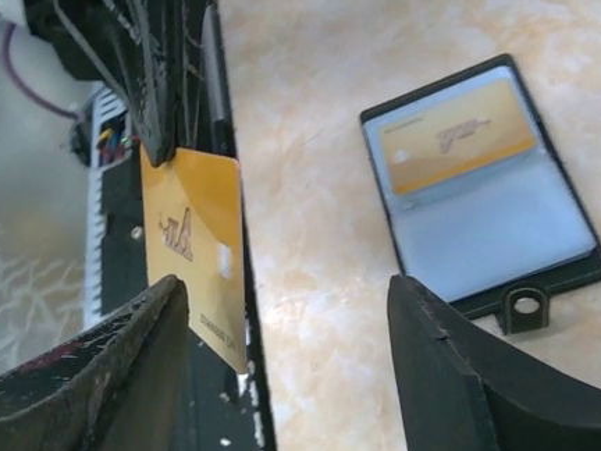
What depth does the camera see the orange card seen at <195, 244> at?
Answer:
Approximately 16.6 cm
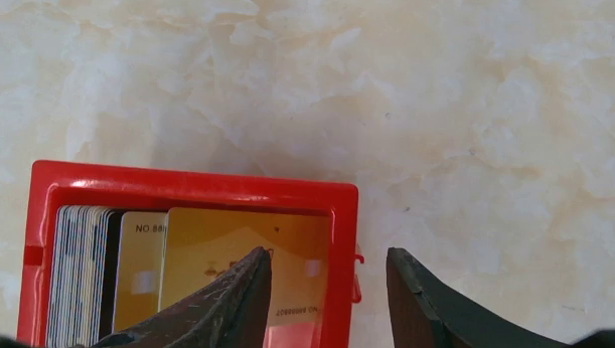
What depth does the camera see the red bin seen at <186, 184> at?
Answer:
Approximately 16.0 cm
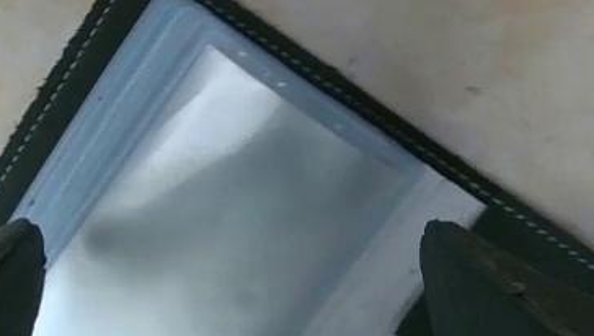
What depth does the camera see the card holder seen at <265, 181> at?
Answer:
Approximately 16.1 cm
